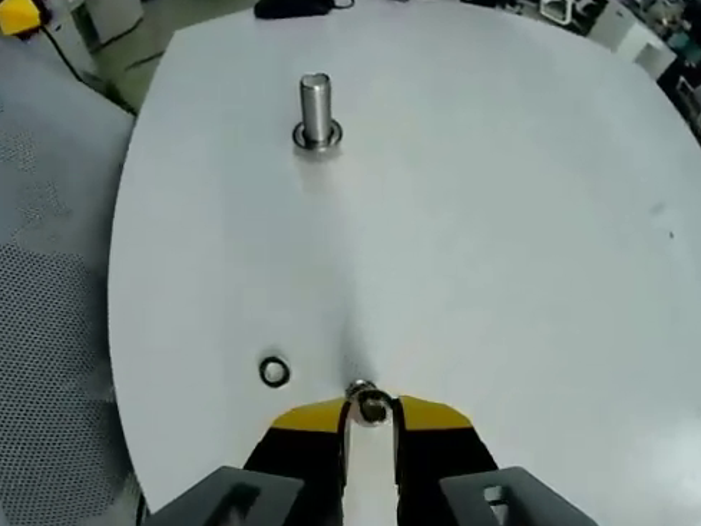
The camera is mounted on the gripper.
Where along the depth axis is the spot at x=351, y=463, counting from the camera? (Unit: centimetres) Answer in a sentence.
The depth is 15.2 centimetres.
What's the depth of the spot at x=174, y=281 in this frame? (Unit: centimetres) Tell me briefly.
18.5 centimetres or so.
Estimate, in the real 3D scene, the distance from the spot at x=174, y=281 to the spot at x=452, y=404. (Unit: centimetres) Tell me briefly.
Somewhere around 20.0 centimetres.
